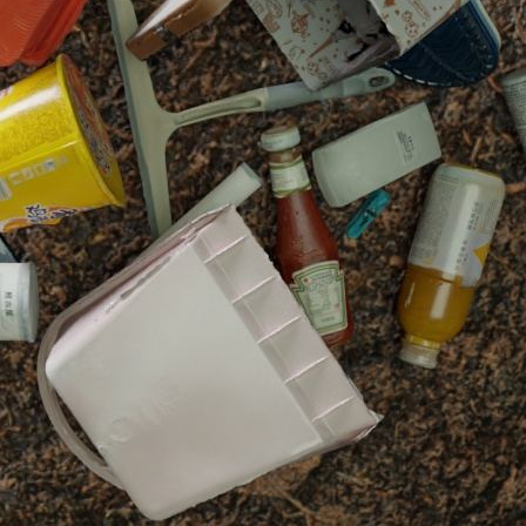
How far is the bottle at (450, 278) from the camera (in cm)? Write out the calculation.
Edge pixels: (475, 168), (416, 365)
Real size ≈ 19.2 cm
Apparent size = sqrt((475 - 416)^2 + (365 - 168)^2) = 206 px
Focal length ≈ 1080 px
Distance from the camera = focal length * real size / apparent size = 1080 * 19.2 / 206 = 100.7 cm
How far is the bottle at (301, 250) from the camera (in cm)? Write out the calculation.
Edge pixels: (282, 125), (331, 347)
Real size ≈ 20.6 cm
Apparent size = sqrt((331 - 282)^2 + (347 - 125)^2) = 227 px
Distance from the camera = focal length * real size / apparent size = 1080 * 20.6 / 227 = 98.0 cm
